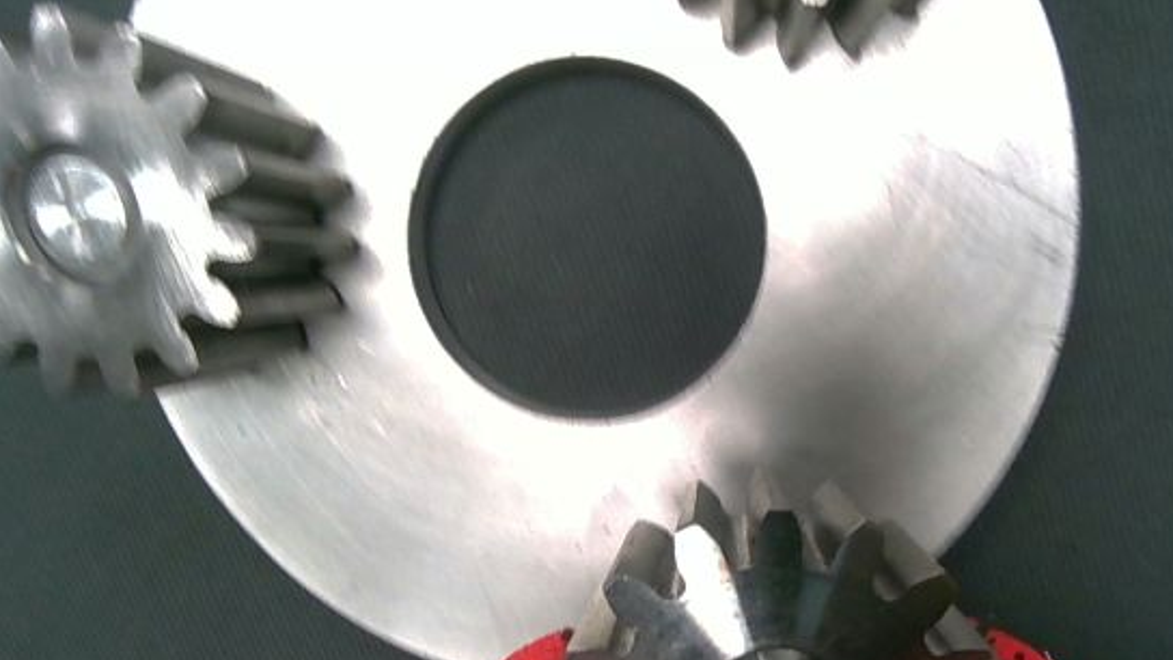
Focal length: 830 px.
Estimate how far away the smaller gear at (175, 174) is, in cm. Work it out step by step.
Real size ≈ 3.7 cm
Edges: (175, 50), (175, 378)
Apparent size = 378 − 50 = 328 px
Depth = focal length × real size ÷ apparent size = 830 × 3.7 ÷ 328 = 9.4 cm
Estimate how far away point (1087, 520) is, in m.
0.13
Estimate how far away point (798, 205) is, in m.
0.12
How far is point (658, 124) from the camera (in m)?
0.12
